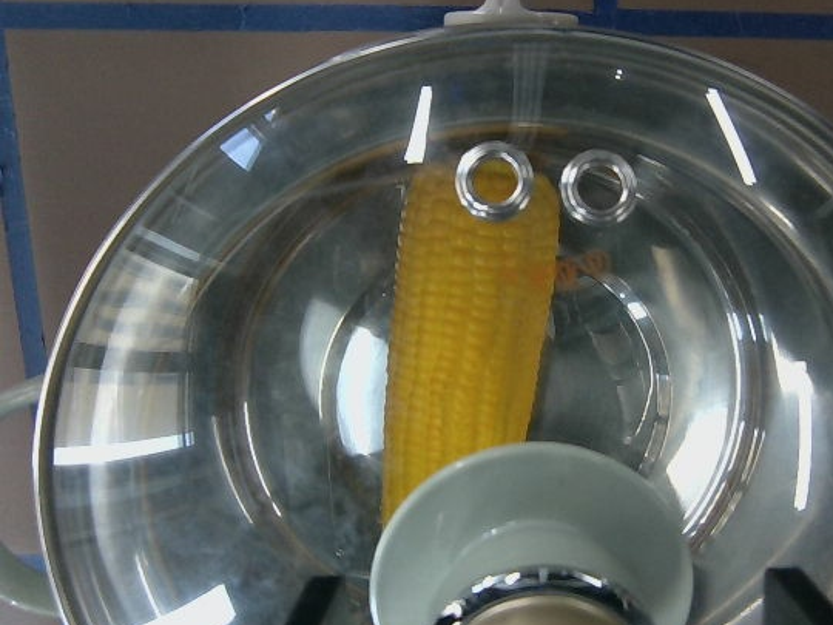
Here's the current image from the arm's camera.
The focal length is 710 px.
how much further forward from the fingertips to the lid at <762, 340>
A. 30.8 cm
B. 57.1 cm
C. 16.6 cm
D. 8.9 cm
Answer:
D
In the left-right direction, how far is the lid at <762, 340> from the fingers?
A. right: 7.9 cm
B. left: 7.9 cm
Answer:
A
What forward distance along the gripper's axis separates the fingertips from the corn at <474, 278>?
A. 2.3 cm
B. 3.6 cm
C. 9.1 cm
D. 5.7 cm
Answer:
D
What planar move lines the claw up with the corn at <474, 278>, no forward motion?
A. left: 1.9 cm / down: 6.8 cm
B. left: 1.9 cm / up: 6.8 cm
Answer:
B
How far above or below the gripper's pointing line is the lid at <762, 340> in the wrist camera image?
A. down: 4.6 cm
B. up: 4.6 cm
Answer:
B
